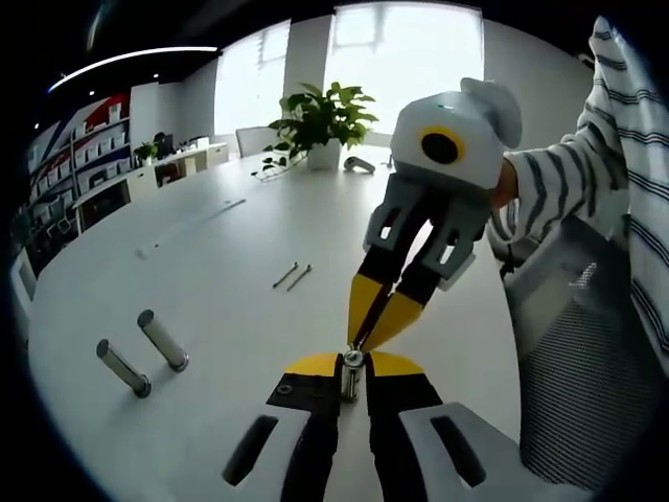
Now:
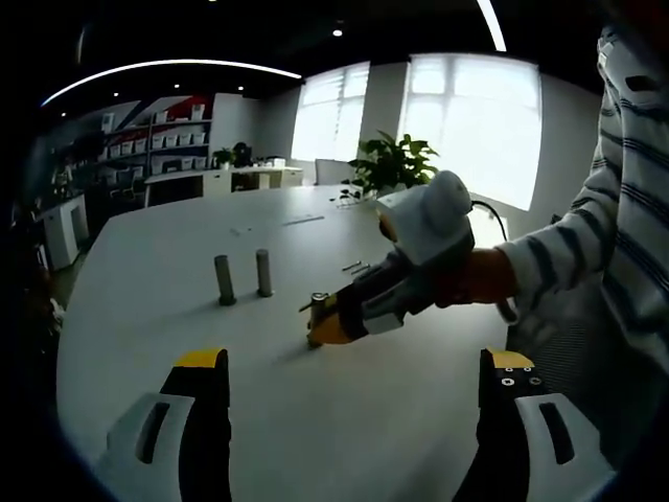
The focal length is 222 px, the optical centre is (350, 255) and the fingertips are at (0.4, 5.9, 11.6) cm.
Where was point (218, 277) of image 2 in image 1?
[112, 368]
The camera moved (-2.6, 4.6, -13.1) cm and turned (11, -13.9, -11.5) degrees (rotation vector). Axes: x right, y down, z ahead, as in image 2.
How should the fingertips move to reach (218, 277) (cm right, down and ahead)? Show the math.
Same point in image 1: (112, 368)
Lens distortion: too large to triangulate
Estimated depth: about 24.2 cm
Right of the camera: about -16.6 cm
Down from the camera: about 2.8 cm
From the fingertips = (right, down, depth) - fingertips = (-16.6, 2.8, 24.2) - (0.4, 5.9, 11.6) = (-17.0, -3.1, 12.6) cm
Is that point where the fingertips would close? no
